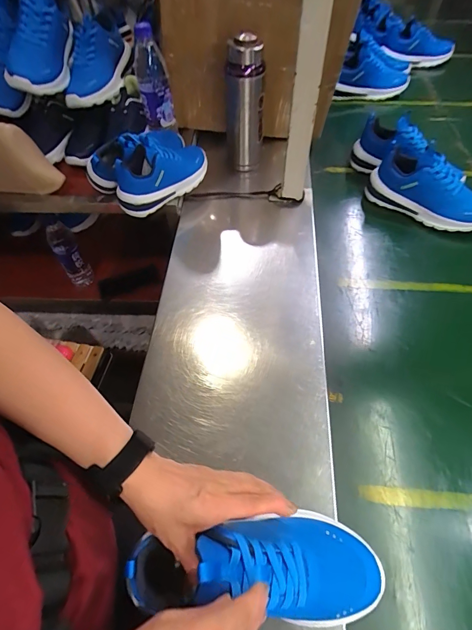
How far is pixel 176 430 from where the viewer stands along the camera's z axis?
1.512 feet

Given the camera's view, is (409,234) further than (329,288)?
Yes

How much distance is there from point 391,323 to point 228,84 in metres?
0.541

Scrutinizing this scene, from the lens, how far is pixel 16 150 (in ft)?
2.060

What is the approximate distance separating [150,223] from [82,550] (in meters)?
0.864

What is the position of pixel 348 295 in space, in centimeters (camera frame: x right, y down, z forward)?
(20.0, -3.5, 62.3)

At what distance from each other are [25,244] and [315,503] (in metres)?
1.073

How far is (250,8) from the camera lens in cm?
64.3

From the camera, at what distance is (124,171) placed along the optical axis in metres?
0.599

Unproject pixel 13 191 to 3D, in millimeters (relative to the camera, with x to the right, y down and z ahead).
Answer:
(-440, -244, 695)

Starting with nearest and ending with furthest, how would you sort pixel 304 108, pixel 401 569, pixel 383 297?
pixel 401 569
pixel 304 108
pixel 383 297

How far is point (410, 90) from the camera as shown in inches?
43.50

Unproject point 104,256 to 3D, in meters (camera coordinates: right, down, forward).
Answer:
(-0.416, -0.184, 1.104)

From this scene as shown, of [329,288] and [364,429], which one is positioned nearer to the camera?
[364,429]

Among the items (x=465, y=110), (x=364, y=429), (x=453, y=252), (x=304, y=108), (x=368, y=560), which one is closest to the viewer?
(x=368, y=560)

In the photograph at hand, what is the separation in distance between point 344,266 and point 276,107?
408 millimetres

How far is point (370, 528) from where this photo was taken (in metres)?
0.420

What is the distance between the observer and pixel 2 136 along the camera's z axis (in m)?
0.617

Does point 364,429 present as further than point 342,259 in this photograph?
No

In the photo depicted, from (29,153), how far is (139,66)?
261mm

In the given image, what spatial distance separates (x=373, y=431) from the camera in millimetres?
482

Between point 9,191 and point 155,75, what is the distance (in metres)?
0.366

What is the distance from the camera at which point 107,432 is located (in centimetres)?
31.4
